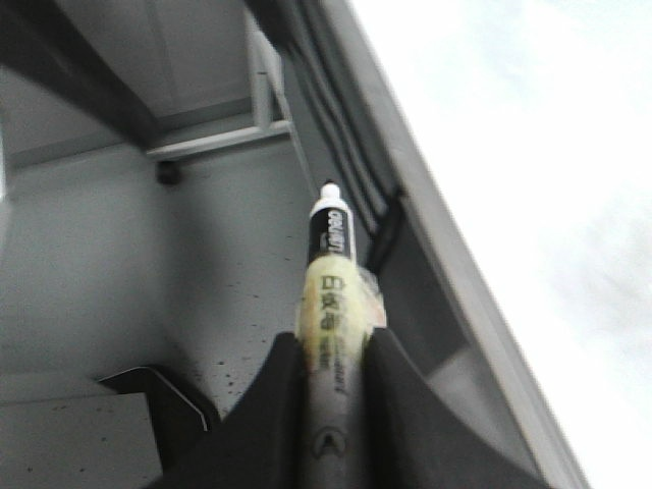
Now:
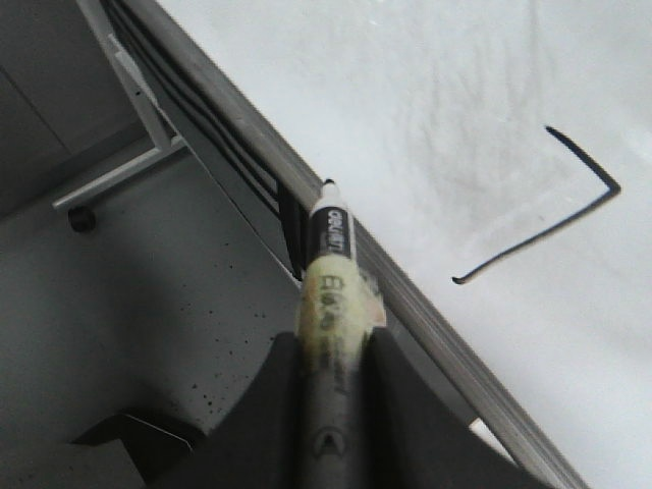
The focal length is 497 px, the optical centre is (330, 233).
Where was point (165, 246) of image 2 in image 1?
[235, 221]
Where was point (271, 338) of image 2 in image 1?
hidden
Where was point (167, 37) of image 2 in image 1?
[349, 50]
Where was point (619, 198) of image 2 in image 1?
out of view
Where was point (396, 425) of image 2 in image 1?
on the gripper
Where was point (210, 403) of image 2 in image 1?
[231, 384]
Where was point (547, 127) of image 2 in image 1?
out of view
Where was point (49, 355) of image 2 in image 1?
[101, 288]
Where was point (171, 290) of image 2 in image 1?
[227, 265]
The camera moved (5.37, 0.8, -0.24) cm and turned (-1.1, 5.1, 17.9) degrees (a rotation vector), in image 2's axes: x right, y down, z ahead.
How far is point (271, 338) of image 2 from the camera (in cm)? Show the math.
Same point in image 1: hidden, so can't triangulate
Depth ≈ 109.5 cm
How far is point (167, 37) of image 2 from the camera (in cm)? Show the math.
Same point in image 1: (349, 50)
Lens distortion: small
Corrected for the turn = (349, 50) rotated by (1.1, -5.1, -17.9) degrees = (246, 48)
Parallax in x = 246 − 167 = 79 px
Pixels from centre = 246 − 330 = -84 px
Depth = (focal length × move right − pixels from centre × move ahead) / parallax = (497 × 5.37 − (-84) × (-0.24)) / 79 = (2668.89 − 20.16) / 79 = 2648.73 / 79 = 33.5 cm
